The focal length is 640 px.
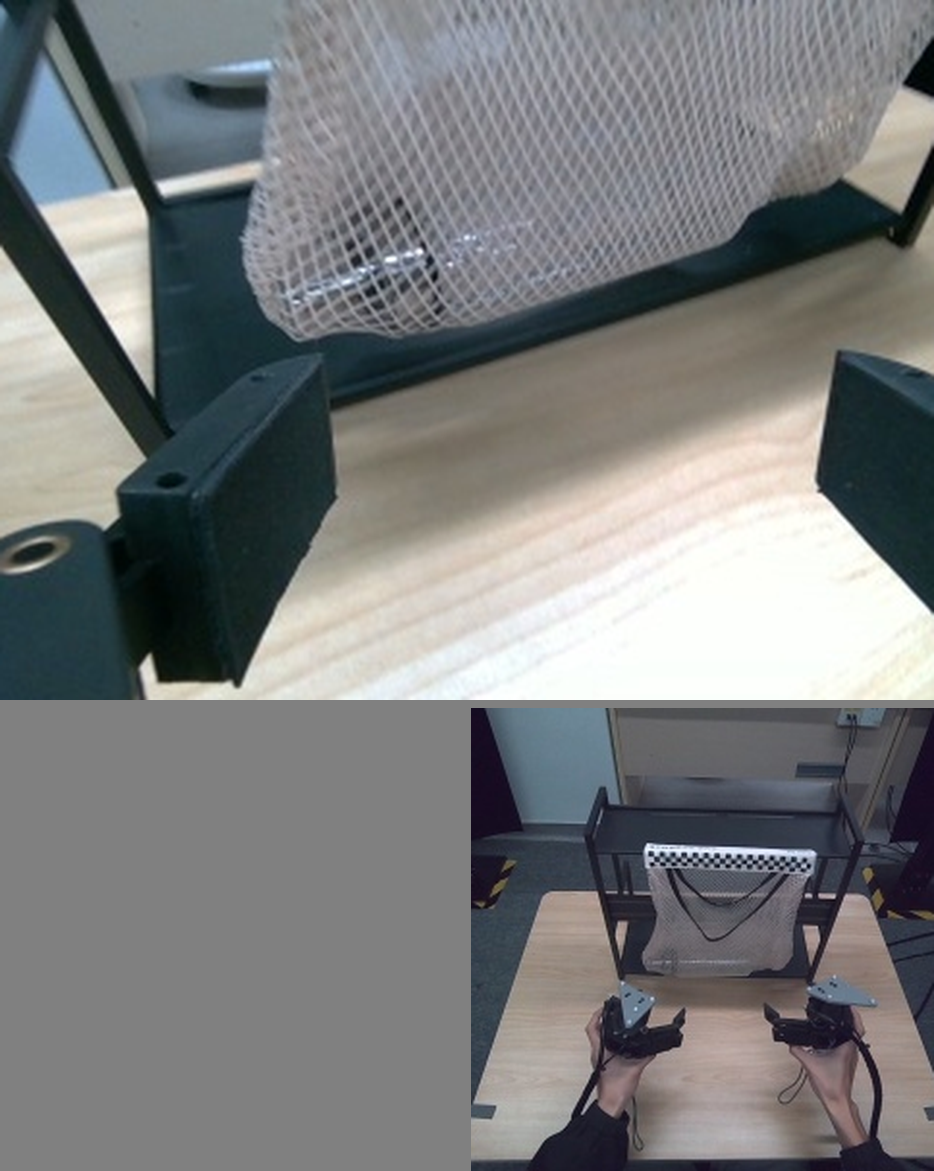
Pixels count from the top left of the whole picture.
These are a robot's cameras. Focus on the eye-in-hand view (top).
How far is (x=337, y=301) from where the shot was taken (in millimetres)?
228

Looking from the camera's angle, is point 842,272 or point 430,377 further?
point 842,272

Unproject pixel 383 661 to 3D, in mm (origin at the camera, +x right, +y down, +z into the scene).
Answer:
(-26, 98, 201)

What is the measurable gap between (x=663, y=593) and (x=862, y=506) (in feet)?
0.455

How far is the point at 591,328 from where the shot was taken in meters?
0.299

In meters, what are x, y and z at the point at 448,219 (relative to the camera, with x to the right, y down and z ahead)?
(-0.006, -0.044, 0.218)

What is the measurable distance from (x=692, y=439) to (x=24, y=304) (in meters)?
0.335

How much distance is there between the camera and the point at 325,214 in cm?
20.7

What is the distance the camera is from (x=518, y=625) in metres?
0.205

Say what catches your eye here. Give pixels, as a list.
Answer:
- net bag (579,132)

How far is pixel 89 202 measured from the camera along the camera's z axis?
16.25 inches

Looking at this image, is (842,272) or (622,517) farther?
(842,272)

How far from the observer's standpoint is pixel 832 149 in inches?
10.44

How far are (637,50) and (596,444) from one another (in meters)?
0.146

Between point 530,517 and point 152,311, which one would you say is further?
point 152,311

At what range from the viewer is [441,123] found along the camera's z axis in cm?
19.5

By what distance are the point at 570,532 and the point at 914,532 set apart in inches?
6.33

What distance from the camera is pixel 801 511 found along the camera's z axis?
0.227 metres
